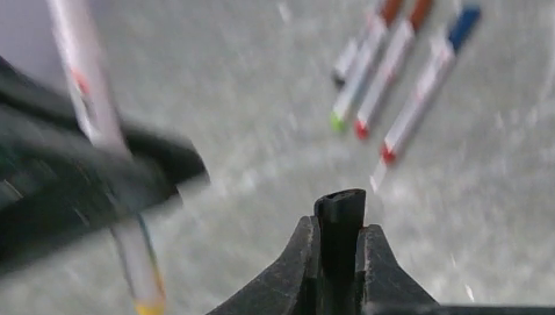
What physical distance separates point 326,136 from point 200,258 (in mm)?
141

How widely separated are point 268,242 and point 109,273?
0.166 m

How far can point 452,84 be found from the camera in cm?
35.9

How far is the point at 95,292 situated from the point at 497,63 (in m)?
0.386

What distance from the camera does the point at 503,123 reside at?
1.056ft

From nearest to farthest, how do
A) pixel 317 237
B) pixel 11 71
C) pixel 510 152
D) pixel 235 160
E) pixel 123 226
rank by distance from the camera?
pixel 317 237
pixel 123 226
pixel 11 71
pixel 510 152
pixel 235 160

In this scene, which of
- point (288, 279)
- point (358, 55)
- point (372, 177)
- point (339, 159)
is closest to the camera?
point (288, 279)

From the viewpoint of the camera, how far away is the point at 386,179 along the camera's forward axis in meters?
0.354

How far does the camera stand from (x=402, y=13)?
0.418m

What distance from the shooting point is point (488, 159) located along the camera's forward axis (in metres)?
0.317

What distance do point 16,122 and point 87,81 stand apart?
0.026 m

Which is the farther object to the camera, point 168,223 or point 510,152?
point 168,223

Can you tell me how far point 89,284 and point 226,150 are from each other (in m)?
0.170

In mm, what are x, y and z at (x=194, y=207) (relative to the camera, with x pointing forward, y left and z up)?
(450, 69, -43)

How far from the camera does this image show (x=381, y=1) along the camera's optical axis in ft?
1.422

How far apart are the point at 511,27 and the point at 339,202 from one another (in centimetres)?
28.4

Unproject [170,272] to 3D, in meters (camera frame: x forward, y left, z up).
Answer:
(0.430, 0.085, -0.094)

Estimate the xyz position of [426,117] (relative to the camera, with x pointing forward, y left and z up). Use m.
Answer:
(0.359, -0.110, 0.029)

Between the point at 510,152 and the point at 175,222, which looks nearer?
the point at 510,152

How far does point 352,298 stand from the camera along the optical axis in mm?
142

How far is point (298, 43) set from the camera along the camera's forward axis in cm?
47.4

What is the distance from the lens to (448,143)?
1.111 ft

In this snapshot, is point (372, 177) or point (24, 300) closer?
point (372, 177)
